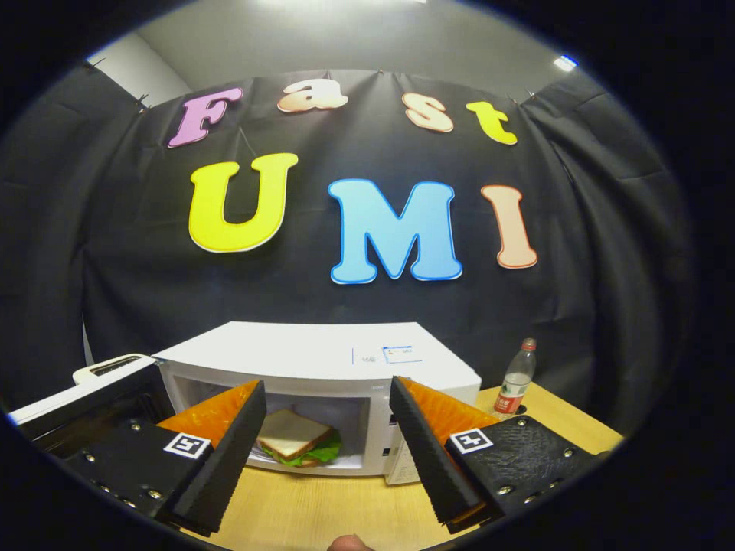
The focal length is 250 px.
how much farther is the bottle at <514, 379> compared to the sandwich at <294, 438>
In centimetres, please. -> Something like 11.9 cm.
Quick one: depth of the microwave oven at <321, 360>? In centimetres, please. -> The microwave oven at <321, 360> sits about 27.8 cm away.
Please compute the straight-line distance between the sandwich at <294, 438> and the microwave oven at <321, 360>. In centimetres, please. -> It's about 16.2 cm.
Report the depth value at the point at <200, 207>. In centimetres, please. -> About 54.6 cm from the camera.
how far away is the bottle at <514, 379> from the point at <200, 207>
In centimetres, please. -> Approximately 90.7 cm.
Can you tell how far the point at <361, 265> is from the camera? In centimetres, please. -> Depth: 59.7 cm.
